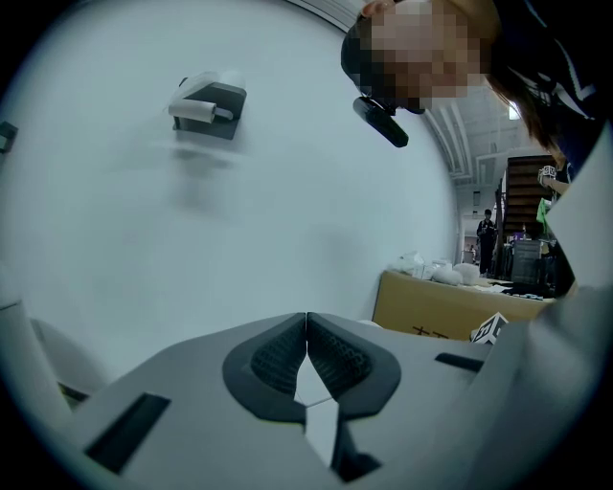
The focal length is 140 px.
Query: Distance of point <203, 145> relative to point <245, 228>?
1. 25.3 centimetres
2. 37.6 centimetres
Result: 1. 25.3 centimetres
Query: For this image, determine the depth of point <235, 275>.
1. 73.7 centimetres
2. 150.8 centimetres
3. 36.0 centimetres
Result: 3. 36.0 centimetres
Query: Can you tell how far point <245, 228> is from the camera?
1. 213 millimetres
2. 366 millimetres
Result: 2. 366 millimetres
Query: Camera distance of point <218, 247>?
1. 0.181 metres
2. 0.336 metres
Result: 2. 0.336 metres
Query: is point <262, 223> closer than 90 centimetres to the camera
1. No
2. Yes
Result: 2. Yes
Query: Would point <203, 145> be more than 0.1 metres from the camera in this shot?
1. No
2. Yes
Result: 2. Yes
